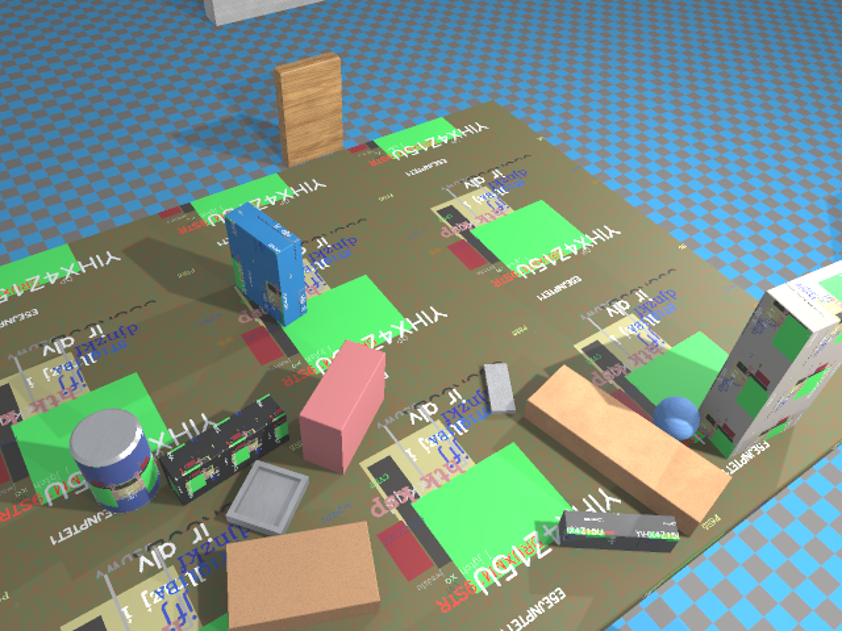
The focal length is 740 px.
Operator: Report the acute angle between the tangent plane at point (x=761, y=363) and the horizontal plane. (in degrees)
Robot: approx. 90 deg
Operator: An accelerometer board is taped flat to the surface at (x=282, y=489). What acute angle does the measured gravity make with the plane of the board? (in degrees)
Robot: approx. 90 deg
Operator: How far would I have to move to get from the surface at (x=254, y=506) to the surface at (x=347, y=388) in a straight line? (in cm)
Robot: approx. 17 cm
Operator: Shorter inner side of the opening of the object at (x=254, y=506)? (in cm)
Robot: approx. 6 cm
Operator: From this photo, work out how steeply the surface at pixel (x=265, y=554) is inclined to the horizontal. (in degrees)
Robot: approx. 0 deg
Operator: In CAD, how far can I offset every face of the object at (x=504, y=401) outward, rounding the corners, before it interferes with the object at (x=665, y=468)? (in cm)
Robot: approx. 1 cm
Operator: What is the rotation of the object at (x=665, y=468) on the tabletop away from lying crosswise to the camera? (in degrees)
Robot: approx. 42 deg
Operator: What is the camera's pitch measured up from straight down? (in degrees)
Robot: approx. 43 deg
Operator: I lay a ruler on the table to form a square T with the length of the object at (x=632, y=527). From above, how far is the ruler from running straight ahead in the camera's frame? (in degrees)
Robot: approx. 2 deg
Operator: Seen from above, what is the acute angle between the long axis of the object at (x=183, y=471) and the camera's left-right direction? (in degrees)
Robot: approx. 40 deg
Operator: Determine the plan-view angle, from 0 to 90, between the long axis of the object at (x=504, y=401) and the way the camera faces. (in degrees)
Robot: approx. 8 deg
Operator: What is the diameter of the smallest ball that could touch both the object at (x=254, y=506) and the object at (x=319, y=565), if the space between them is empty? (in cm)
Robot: approx. 1 cm
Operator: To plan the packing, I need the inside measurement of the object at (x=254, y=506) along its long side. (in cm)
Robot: approx. 6 cm
